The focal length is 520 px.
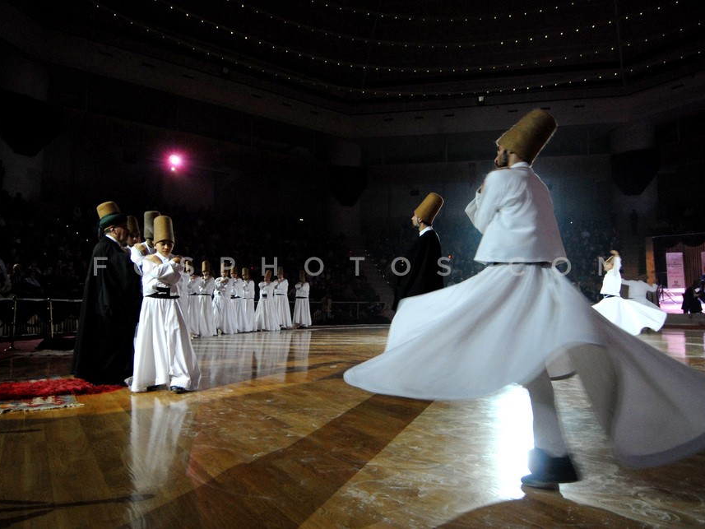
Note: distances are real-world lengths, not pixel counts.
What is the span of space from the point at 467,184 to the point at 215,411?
22797mm

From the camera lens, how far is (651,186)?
69.4 ft

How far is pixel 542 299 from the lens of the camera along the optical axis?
2116 mm

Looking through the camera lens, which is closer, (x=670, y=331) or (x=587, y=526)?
(x=587, y=526)

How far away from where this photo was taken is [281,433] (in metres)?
3.04

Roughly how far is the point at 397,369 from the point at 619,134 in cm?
2274

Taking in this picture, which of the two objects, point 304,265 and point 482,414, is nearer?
point 482,414

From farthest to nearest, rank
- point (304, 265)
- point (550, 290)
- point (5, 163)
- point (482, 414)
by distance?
point (304, 265), point (5, 163), point (482, 414), point (550, 290)

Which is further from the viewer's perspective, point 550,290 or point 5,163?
point 5,163

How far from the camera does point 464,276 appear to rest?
67.1 feet

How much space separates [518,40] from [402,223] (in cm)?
951

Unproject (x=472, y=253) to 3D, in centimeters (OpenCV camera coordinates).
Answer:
(520, -46, 2257)

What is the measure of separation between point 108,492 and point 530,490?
1.69 m

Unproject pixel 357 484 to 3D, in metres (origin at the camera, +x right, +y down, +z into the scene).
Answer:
(0.02, 0.91, 2.17)

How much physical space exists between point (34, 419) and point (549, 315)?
11.1 feet

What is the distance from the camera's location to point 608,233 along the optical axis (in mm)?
20770

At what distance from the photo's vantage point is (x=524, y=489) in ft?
6.85

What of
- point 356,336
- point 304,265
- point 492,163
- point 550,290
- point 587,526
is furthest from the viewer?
point 492,163

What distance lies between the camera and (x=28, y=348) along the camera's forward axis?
29.0ft

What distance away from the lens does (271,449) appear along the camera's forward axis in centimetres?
270

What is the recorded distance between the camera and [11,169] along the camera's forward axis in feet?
48.9

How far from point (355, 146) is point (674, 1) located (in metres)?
12.6

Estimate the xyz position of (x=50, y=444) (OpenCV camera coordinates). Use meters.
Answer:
(-1.65, 0.99, 2.87)
